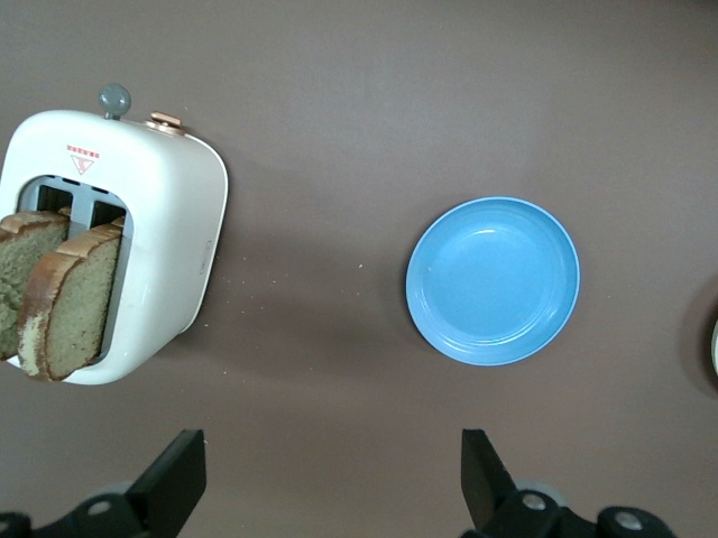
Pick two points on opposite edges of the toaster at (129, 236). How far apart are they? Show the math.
True span ≈ 21.9 cm
Edges: (80, 110), (170, 339)
Span in pixels = sqrt((170 - 80)^2 + (339 - 110)^2) = 246 px
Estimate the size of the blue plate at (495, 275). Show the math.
True span ≈ 20.0 cm
Edges: (406, 281), (579, 281)
Span in pixels = 579 - 406 = 173 px
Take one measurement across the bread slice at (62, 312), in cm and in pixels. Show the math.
True span ≈ 10.3 cm
Edges: (51, 378), (77, 235)
Span in pixels = sqrt((77 - 51)^2 + (378 - 235)^2) = 145 px
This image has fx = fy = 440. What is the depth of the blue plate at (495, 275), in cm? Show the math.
Depth = focal length * true span / span in pixels = 440 * 20.0 / 173 = 50.9 cm
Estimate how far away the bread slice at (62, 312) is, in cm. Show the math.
Depth = focal length * true span / span in pixels = 440 * 10.3 / 145 = 31.3 cm
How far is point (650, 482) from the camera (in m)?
0.59
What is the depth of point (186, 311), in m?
0.46
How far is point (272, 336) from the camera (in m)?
0.53
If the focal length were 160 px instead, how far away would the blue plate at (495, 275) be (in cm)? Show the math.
Depth = focal length * true span / span in pixels = 160 * 20.0 / 173 = 18.5 cm
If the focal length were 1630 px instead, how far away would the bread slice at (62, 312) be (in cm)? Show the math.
Depth = focal length * true span / span in pixels = 1630 * 10.3 / 145 = 115.8 cm
